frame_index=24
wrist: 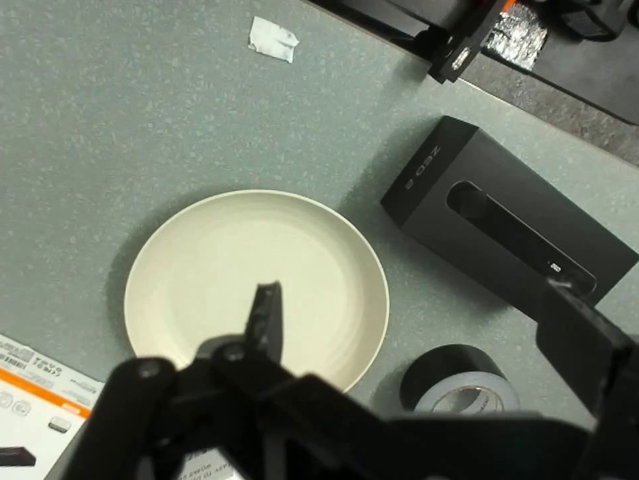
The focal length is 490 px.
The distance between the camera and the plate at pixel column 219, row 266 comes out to 0.48 metres.
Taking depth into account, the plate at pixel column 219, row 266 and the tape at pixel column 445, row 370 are 0.25 metres apart.
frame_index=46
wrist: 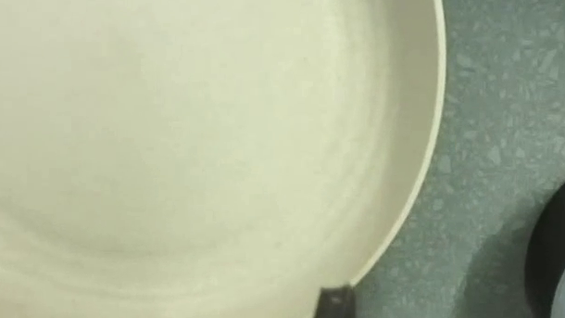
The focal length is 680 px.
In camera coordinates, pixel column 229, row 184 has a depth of 0.30 metres.
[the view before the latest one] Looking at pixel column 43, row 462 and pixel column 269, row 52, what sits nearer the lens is pixel column 269, row 52.
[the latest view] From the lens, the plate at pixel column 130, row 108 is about 0.29 metres away.
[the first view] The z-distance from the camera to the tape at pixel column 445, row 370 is 0.50 metres.
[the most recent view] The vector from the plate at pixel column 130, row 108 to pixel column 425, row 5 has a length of 0.13 metres.
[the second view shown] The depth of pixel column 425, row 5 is 0.24 metres.
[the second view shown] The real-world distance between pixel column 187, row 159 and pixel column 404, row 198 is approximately 0.10 metres.
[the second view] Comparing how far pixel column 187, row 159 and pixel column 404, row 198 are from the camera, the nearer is pixel column 404, row 198.
